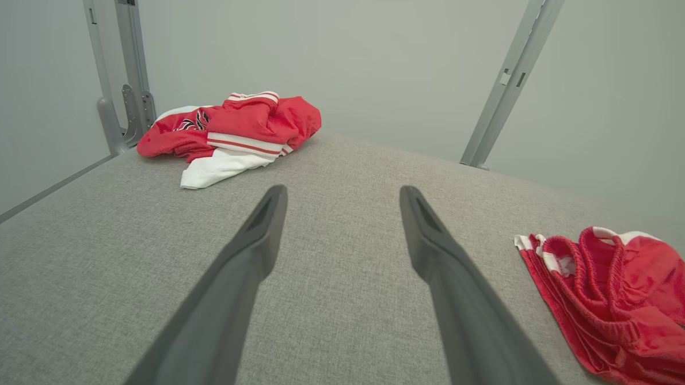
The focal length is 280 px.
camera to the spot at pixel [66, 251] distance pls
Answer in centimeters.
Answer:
21.6
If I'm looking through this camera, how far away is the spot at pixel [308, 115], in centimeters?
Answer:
40.0
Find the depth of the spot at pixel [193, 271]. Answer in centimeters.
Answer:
22.1
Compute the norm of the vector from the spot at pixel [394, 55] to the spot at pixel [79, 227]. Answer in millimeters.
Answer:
685
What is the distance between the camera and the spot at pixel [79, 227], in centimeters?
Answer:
23.7
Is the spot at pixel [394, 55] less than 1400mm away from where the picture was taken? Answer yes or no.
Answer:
yes
